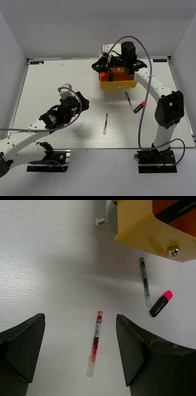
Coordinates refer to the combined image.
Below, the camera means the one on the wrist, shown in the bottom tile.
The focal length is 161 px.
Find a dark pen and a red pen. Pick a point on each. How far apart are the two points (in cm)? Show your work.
Dark pen: at (145, 279), depth ≈ 44.8 cm
Red pen: at (96, 339), depth ≈ 35.0 cm
Offset in the image plane ≈ 20.2 cm
Depth offset = 44.8 − 35.0 = 9.8 cm
Distance = √(offset in the image plane² + depth offset²) = √(20.2² + 9.8²) = 22.5 cm
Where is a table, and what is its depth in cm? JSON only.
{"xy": [19, 261], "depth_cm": 29.3}
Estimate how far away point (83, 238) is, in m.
0.367
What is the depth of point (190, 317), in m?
0.556
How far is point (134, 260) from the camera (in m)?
0.443
